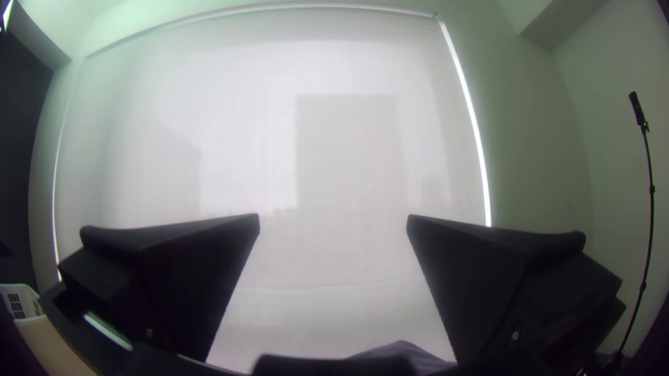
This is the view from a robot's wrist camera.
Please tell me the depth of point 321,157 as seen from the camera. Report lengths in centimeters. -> Estimated at 66.9 cm.
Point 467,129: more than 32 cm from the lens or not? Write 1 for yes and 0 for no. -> 1
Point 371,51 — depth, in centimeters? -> Roughly 78.3 cm.
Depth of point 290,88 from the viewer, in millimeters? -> 714 mm from the camera.
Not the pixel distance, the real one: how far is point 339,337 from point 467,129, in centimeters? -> approx 78.8 cm
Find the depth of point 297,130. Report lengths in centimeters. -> Close to 68.2 cm.
